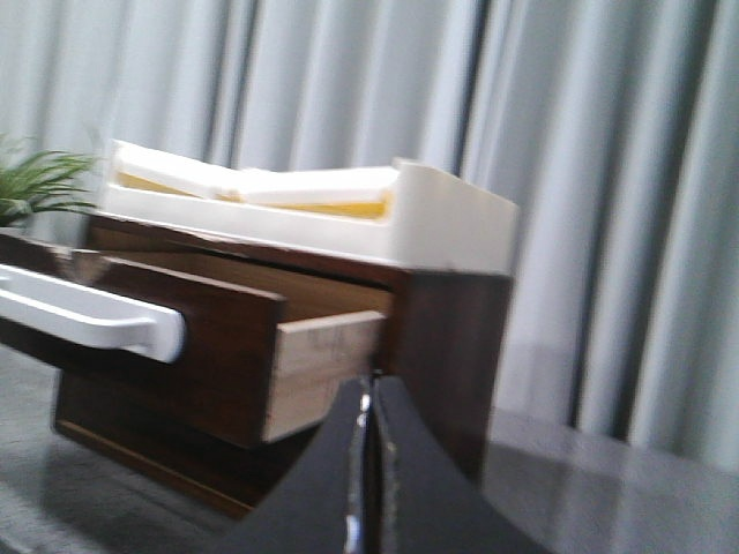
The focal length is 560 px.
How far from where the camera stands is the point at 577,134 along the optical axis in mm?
833

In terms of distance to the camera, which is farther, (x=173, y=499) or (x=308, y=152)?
(x=308, y=152)

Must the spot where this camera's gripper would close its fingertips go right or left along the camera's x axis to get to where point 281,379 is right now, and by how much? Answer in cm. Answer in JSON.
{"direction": "left", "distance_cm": 4.9}

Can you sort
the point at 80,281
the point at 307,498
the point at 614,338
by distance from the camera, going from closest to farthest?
1. the point at 307,498
2. the point at 80,281
3. the point at 614,338

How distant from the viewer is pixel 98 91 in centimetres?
131.8

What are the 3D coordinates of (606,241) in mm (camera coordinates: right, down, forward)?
(342, -34, 834)

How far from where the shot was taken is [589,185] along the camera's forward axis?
2.747 feet

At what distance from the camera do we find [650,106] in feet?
2.641

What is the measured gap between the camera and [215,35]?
119.8cm

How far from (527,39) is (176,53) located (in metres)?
0.753

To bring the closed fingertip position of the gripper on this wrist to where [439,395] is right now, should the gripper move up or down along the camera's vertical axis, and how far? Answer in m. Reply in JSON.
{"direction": "down", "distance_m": 0.072}

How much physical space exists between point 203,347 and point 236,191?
195mm

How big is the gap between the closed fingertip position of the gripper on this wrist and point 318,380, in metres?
0.214

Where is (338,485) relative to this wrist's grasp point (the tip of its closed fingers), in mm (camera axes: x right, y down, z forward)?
(-5, -3, -42)

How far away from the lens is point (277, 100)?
3.690 feet

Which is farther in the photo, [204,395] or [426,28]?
[426,28]

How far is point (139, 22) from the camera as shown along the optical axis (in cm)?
125.7

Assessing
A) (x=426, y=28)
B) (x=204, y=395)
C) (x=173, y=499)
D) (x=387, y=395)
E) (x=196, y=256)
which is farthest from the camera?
(x=426, y=28)

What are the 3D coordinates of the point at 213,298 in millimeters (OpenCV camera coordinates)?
(-85, 18, 300)

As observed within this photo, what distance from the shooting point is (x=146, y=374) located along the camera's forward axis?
325mm

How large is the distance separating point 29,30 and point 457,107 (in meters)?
1.144

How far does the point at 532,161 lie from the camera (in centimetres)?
89.4

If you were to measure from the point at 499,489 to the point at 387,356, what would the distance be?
0.270 m

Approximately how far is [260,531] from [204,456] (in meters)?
0.420

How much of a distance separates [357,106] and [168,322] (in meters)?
0.808

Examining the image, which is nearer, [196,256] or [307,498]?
[307,498]

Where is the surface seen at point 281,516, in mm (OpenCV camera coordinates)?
(-11, 30, 68)
